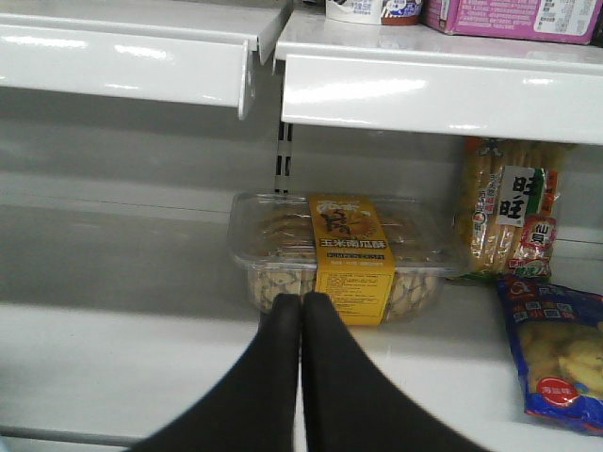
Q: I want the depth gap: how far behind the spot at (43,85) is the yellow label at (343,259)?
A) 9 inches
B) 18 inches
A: A)
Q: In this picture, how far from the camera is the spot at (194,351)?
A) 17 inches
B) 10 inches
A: A)
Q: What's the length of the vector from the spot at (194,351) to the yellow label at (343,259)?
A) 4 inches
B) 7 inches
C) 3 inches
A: B)
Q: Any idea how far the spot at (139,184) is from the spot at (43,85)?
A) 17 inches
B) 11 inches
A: A)
